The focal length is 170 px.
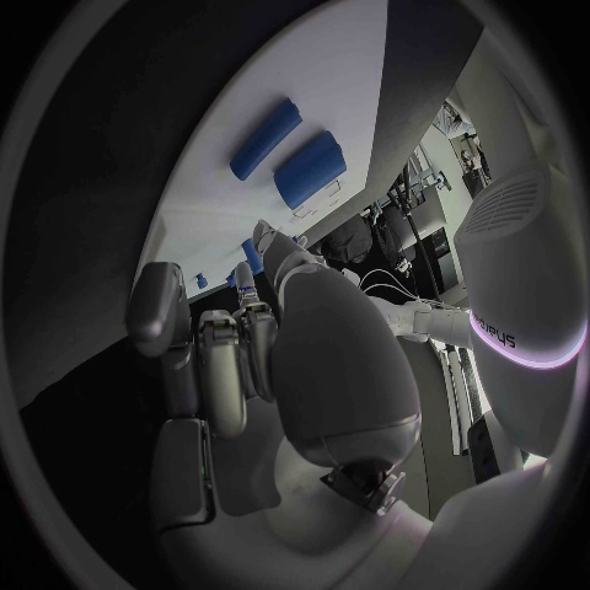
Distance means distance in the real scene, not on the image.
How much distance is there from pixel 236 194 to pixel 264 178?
28 millimetres

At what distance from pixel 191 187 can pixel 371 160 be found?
283 millimetres

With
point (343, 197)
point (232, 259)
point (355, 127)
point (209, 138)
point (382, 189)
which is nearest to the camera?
point (209, 138)

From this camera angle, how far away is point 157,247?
10.3 cm

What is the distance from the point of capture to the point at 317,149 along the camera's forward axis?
0.368 ft

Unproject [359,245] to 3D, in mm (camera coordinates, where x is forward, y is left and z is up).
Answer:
(1447, -653, 374)

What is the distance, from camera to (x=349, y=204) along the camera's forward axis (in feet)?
1.519

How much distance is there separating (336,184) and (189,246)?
0.567ft

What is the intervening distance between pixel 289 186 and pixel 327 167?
3.4 cm

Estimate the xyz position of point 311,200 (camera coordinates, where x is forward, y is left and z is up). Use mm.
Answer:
(192, -27, 94)

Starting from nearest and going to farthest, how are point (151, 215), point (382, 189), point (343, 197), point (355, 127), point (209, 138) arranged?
point (209, 138)
point (151, 215)
point (355, 127)
point (343, 197)
point (382, 189)

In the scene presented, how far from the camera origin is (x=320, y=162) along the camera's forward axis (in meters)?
0.116

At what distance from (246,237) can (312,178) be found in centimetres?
10.2

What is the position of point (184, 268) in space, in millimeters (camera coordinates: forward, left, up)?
(153, 112, 22)

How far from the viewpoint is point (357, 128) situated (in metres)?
0.127

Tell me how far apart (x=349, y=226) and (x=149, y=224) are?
4.972 ft

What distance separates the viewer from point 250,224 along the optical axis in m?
0.180

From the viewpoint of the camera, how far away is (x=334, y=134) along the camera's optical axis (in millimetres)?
123

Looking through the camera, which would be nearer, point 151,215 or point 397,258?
point 151,215

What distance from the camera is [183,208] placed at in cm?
10.3

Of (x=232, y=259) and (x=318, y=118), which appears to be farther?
(x=232, y=259)

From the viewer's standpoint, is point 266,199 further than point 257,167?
Yes

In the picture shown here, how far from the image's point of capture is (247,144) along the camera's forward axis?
8.6 centimetres
